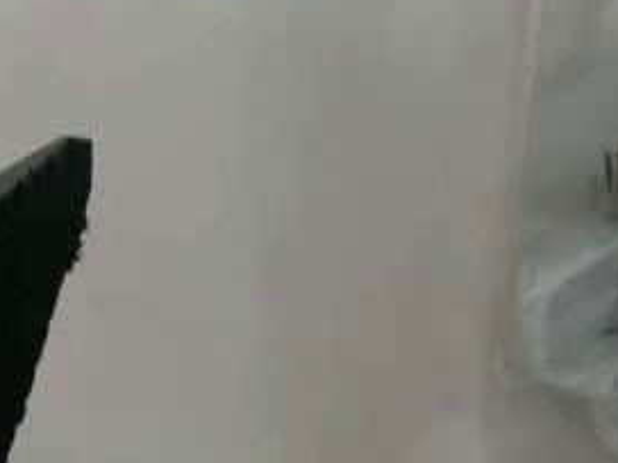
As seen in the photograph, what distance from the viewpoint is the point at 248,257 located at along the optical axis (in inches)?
20.90

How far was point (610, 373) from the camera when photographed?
0.445 metres

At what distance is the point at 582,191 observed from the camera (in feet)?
1.410

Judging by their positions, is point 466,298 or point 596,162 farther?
point 466,298

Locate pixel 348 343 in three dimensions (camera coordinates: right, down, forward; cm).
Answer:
(3.0, 6.1, 54.7)

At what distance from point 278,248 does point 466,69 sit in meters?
0.161

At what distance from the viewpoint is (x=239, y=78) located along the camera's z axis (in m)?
0.492

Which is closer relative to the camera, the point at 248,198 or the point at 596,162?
the point at 596,162

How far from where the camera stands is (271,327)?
547mm

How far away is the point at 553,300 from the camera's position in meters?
0.439

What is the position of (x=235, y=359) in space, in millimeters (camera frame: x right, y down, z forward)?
(-54, 71, 556)

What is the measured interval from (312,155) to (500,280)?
0.149 meters

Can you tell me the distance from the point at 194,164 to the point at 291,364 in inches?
5.29

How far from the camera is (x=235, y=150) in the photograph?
0.508 m

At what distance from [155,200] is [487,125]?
0.233 meters

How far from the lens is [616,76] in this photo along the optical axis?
16.38 inches

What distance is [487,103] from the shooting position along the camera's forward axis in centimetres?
48.6

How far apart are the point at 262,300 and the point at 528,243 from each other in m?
0.197

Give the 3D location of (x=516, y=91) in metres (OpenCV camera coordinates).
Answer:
(0.138, -0.069, 0.481)

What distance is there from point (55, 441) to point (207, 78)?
25.6 centimetres
